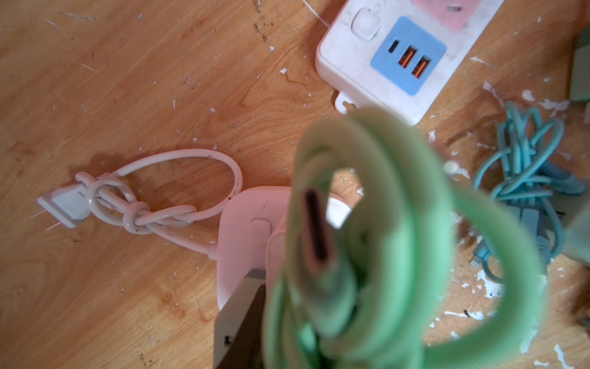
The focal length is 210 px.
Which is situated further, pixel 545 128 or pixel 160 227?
pixel 160 227

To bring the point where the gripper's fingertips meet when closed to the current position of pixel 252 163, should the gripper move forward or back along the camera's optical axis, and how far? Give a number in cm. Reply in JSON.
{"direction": "forward", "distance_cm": 7.5}

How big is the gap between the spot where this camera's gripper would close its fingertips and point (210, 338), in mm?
144

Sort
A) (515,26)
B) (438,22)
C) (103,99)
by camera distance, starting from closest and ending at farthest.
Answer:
(438,22) → (515,26) → (103,99)

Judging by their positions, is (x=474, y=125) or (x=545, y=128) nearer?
(x=545, y=128)

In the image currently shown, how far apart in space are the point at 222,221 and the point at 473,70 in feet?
0.687

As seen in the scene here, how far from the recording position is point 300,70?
16.2cm

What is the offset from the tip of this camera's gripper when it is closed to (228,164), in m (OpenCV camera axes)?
(-0.057, -0.061, 0.073)

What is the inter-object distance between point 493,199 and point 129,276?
29.7 cm

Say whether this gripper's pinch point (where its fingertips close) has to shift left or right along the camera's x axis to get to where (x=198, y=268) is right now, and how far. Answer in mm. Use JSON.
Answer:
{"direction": "left", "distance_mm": 87}

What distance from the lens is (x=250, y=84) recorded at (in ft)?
0.543

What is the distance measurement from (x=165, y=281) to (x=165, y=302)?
18 mm

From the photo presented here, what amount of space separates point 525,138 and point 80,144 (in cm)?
33.0

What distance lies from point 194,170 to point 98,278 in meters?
0.131

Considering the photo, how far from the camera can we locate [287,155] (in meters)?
0.167

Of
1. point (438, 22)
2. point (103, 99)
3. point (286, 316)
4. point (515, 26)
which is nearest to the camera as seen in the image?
point (286, 316)

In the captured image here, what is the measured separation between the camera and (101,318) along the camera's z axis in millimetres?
189

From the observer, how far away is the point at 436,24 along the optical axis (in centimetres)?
12.5

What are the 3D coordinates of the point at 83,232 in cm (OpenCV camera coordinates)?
(-19.3, 4.6, 18.5)

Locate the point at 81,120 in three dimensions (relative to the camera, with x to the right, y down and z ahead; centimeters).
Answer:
(-18.8, -4.6, 17.8)

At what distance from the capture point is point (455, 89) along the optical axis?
0.155 metres

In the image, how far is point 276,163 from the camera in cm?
16.8

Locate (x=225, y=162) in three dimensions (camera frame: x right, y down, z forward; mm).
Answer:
(-60, -12, 167)

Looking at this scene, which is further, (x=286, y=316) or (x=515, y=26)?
(x=515, y=26)

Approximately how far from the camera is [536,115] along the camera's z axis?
0.486 ft

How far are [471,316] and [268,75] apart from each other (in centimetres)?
24.1

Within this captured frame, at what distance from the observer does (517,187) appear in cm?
13.5
